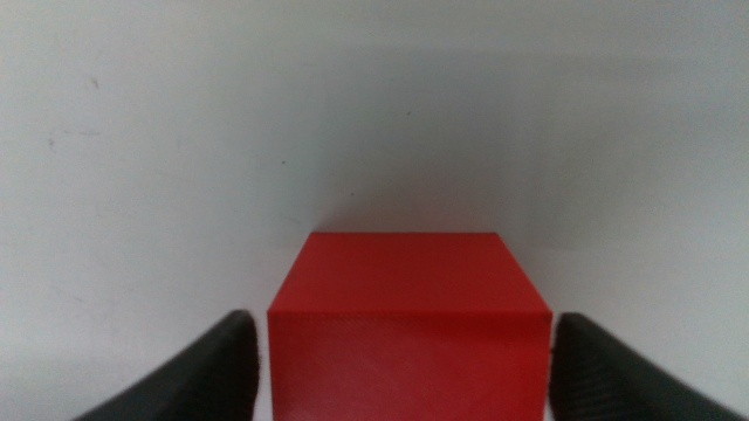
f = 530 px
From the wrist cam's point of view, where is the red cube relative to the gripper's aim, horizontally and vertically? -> Right: 0.0 inches, up: 0.9 inches.
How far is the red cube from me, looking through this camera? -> Approximately 3.7 inches.
